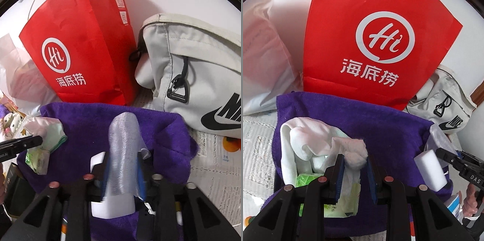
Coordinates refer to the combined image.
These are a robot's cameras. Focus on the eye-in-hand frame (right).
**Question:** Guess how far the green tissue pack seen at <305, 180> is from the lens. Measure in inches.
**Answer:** Maybe 3.8 in.

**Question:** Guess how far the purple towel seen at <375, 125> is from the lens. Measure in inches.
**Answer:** Maybe 8.9 in.

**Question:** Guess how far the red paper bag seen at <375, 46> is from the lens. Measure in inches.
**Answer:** Maybe 5.4 in.

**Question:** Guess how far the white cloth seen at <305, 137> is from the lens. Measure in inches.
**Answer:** Maybe 3.8 in.

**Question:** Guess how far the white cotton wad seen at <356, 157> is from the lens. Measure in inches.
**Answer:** Maybe 4.6 in.

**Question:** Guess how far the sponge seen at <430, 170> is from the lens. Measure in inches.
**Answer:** Maybe 6.6 in.

